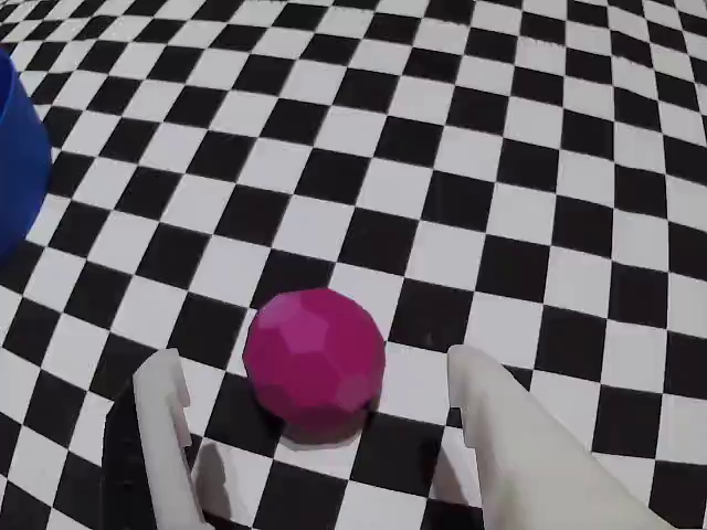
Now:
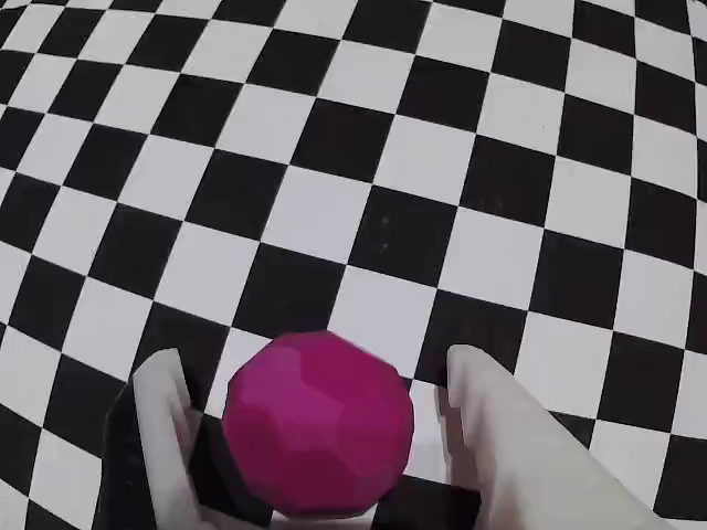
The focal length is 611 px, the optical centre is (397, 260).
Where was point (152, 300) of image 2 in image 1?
[187, 291]
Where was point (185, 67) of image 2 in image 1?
[212, 124]
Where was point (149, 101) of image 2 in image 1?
[183, 149]
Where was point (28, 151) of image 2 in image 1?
[81, 185]
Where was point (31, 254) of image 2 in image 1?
[86, 259]
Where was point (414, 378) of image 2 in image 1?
[388, 340]
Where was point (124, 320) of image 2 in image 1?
[163, 306]
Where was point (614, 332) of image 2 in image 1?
[545, 305]
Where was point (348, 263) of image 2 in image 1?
[337, 261]
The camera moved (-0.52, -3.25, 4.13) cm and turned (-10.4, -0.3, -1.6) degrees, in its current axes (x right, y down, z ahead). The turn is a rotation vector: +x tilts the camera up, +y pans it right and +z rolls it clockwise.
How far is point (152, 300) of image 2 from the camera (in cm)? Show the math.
Same point in image 1: (187, 291)
Lens distortion: too large to triangulate
Depth ≈ 12.7 cm
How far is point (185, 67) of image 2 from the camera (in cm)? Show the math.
Same point in image 1: (212, 124)
Lens distortion: too large to triangulate
Depth ≈ 14.9 cm
